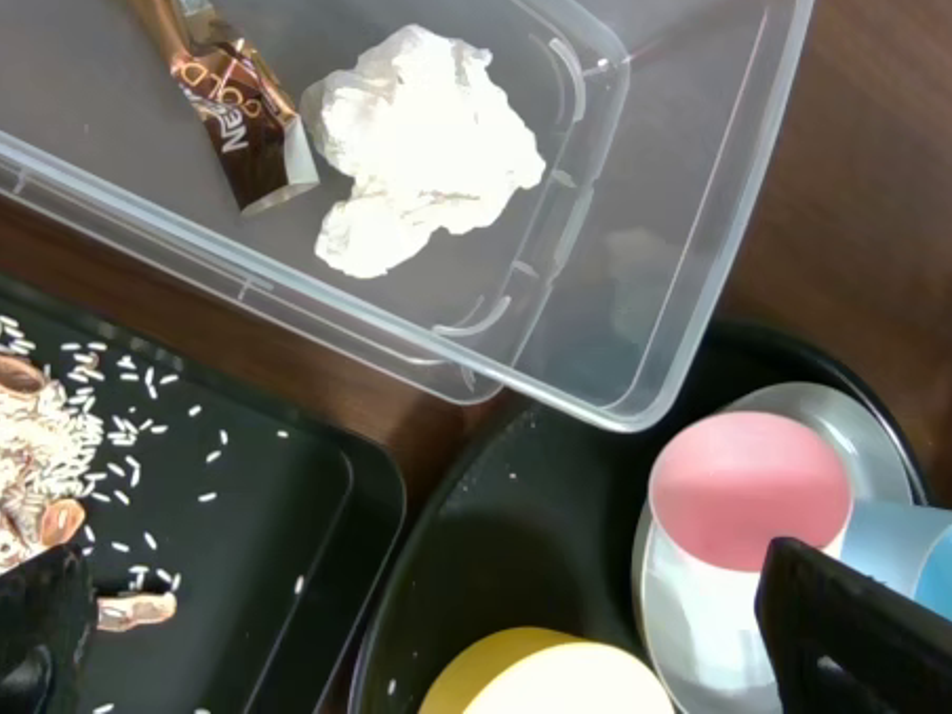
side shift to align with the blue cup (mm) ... 242 right
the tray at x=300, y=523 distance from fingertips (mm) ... 198
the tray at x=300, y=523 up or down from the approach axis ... down
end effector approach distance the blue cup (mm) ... 172
